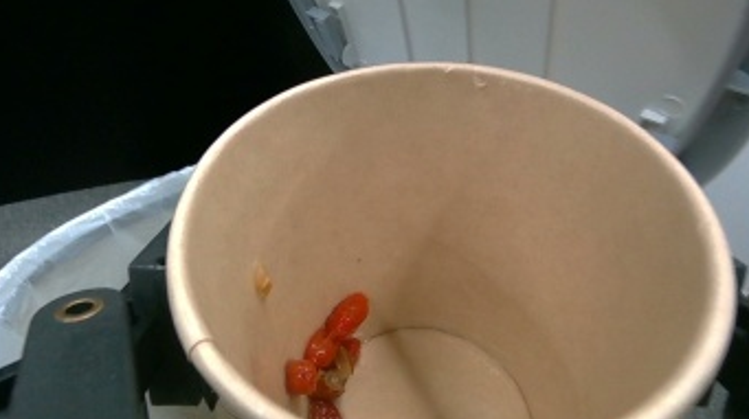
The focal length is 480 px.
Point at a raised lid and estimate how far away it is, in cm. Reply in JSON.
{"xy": [563, 1], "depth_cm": 14.6}
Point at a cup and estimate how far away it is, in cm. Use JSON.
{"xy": [455, 242], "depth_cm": 14.5}
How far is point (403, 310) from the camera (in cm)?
16.6
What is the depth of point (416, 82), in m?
0.11
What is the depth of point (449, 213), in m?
0.14
